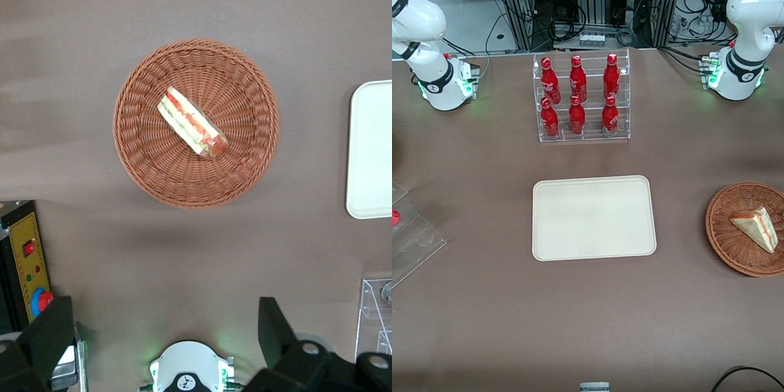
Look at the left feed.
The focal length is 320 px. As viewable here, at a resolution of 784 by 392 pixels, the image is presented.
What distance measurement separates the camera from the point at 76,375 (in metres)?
0.682

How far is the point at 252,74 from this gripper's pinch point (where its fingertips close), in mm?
464

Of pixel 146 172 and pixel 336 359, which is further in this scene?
pixel 146 172

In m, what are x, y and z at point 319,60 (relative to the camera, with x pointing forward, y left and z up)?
(0.580, -0.225, 0.246)

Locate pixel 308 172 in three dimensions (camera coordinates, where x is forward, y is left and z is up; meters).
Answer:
(0.635, -0.224, 0.048)

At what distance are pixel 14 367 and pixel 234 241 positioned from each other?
0.601m

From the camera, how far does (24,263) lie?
60.2cm

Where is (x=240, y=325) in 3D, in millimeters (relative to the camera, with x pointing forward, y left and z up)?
(731, -103, -301)

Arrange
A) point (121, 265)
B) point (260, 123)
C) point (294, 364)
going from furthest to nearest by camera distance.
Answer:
point (121, 265) → point (260, 123) → point (294, 364)

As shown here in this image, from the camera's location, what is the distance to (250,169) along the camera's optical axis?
1.951ft

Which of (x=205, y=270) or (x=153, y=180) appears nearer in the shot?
(x=153, y=180)

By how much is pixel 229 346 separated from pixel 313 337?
0.198 meters

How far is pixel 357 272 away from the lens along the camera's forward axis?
27.23 inches

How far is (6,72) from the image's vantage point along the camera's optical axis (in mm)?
592

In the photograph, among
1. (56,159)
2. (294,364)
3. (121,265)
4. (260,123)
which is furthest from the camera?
(121,265)

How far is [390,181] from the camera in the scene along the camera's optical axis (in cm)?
63.5

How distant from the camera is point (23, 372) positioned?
3.44 inches

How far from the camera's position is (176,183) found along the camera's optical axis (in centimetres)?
62.3

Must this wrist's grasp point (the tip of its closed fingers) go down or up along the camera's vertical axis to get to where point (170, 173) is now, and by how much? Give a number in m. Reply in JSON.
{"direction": "up", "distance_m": 0.099}

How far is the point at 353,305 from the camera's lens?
713mm

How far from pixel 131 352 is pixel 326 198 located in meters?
0.575

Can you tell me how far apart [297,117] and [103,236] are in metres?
0.463

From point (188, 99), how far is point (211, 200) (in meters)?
0.190

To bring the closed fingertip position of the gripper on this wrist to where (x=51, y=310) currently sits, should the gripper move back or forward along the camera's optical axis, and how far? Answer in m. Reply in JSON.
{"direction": "back", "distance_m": 0.033}

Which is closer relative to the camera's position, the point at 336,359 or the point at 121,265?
the point at 336,359

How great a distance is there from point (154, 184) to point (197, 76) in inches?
8.39

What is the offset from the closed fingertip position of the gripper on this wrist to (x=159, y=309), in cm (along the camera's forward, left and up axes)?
(56.1, 7.1, -20.6)
